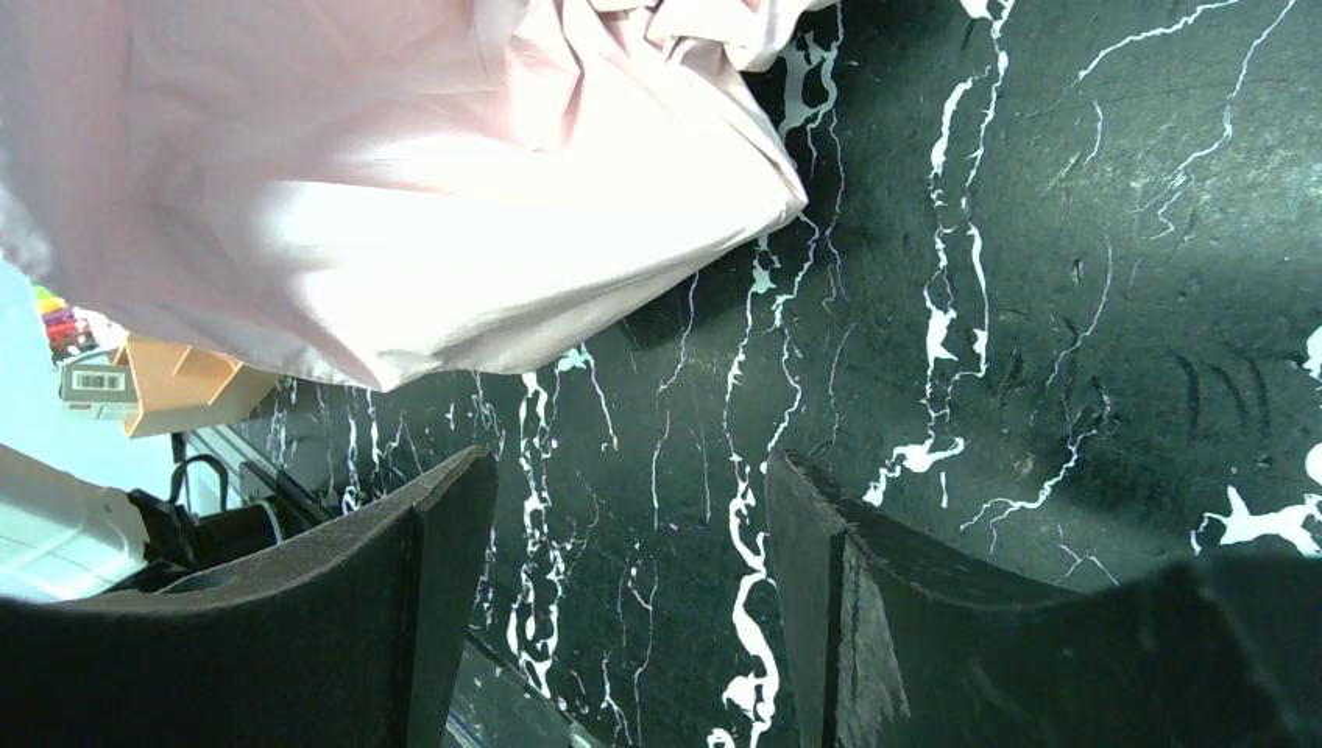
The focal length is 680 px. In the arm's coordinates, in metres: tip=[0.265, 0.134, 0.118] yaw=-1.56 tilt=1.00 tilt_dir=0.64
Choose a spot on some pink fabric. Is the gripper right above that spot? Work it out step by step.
Pink fabric: pixel (365, 194)
Where the gripper would land: (847, 403)
Offset right in the picture ≈ -0.093 m
Offset up in the picture ≈ 0.066 m
Picture right, in the arm's axes = (cos(yaw), sin(yaw)) = (cos(-1.56), sin(-1.56)) = (0.011, -1.000)
Picture up, in the arm's axes = (-sin(yaw), cos(yaw)) = (1.000, 0.011)
Move = offset right × picture right + offset up × picture up = -0.093 × (0.011, -1.000) + 0.066 × (1.000, 0.011) = (0.065, 0.094) m
Goal = tip + move = (0.265, 0.134) + (0.065, 0.094) = (0.330, 0.228) m
Length of the move = √(0.065² + 0.094²) = 0.114 m
Lined up (within 0.02 m)? 0.114 ≥ 0.02, so no
